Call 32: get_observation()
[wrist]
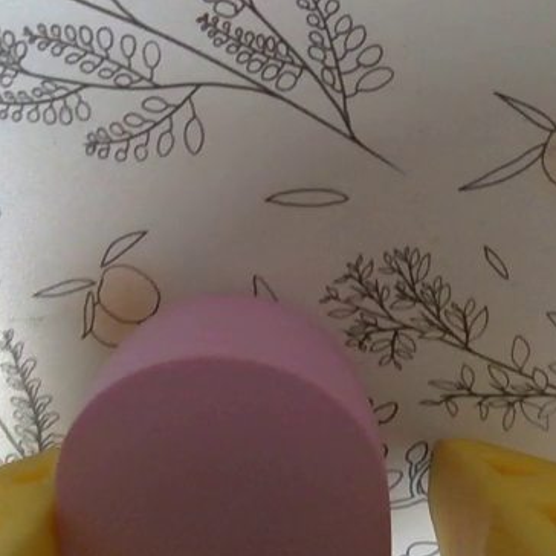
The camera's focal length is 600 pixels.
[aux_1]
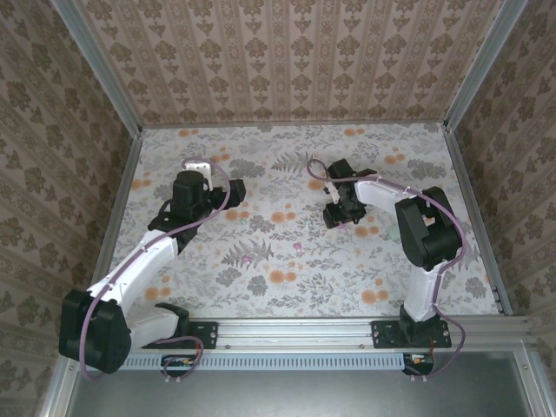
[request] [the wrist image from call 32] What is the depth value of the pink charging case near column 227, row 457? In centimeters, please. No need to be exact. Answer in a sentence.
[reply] The camera is 7 cm from the pink charging case near column 227, row 457.
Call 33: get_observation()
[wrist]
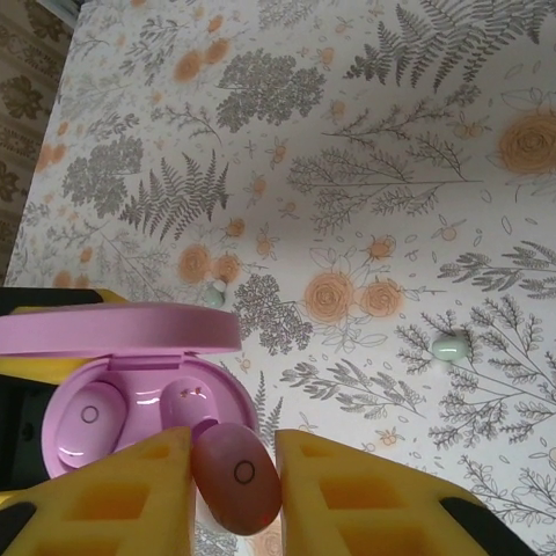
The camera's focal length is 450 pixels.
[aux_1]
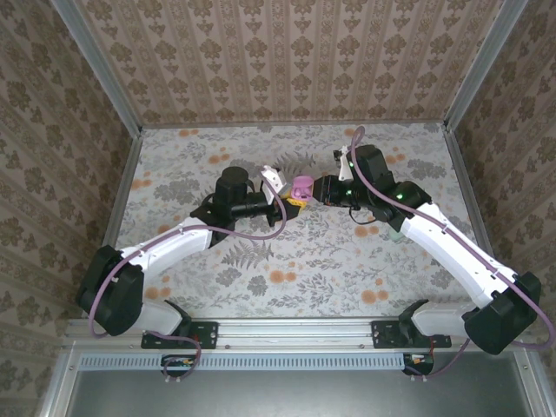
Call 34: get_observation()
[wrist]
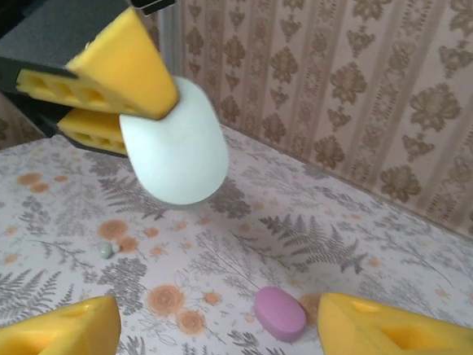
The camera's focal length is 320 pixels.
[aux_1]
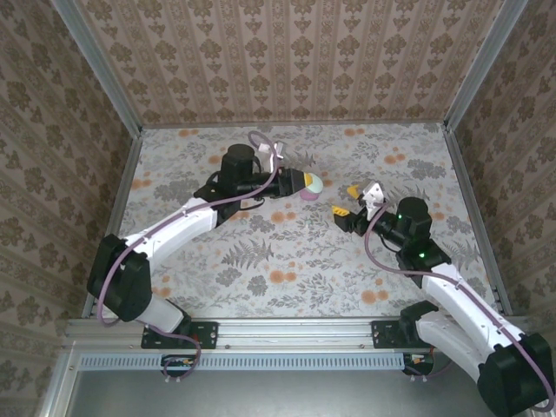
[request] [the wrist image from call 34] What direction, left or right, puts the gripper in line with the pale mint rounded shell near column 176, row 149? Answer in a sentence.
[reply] The answer is left.
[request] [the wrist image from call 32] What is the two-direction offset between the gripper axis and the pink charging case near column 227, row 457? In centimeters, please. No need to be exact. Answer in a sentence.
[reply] Move the gripper 1 cm to the left and 2 cm up.
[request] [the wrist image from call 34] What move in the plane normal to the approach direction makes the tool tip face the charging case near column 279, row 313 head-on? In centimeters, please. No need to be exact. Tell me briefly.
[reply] 7 cm to the right and 18 cm down.
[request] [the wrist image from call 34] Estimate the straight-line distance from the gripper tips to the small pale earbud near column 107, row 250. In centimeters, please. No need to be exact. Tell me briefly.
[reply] Roughly 35 cm.
